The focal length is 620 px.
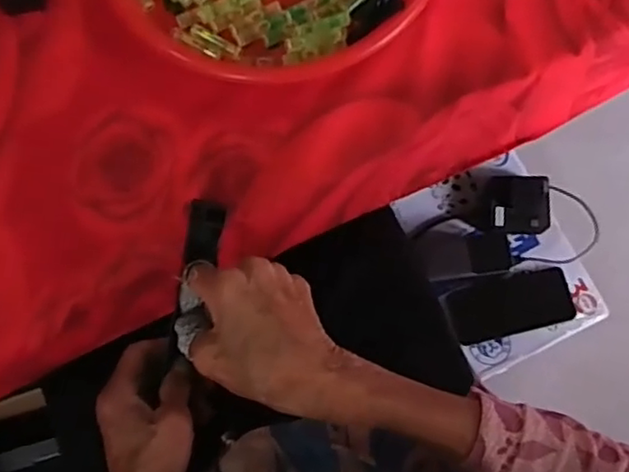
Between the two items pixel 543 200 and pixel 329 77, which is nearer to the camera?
pixel 329 77

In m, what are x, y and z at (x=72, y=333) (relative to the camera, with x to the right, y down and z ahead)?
(-0.179, 0.072, 0.447)

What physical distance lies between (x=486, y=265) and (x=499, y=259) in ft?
0.057

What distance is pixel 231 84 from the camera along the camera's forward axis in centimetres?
46.3

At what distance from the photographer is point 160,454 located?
0.377 m

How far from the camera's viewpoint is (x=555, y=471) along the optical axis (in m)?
0.356

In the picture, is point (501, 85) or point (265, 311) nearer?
point (265, 311)

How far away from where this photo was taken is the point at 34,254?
1.412 ft

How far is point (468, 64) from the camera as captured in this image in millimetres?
473

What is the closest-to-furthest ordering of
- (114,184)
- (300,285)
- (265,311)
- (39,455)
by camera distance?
1. (265,311)
2. (300,285)
3. (114,184)
4. (39,455)

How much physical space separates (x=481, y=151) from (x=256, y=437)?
1.052 ft

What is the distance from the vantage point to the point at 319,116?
45.9 centimetres

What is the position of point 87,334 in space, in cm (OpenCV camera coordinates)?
(-17.4, 7.6, 46.3)

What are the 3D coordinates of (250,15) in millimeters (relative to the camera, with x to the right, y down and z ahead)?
(-48, -161, 473)

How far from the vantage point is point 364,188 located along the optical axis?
503 millimetres

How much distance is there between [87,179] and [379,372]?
0.806 ft

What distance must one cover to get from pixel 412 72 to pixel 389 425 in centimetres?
25.7

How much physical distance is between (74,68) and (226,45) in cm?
11.5

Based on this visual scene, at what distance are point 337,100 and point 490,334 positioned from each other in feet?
1.567

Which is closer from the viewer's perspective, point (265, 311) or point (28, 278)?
point (265, 311)

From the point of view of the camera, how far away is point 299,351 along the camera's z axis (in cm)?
34.8

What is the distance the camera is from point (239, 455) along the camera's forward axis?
415 mm

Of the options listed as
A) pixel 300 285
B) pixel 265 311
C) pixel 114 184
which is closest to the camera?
pixel 265 311
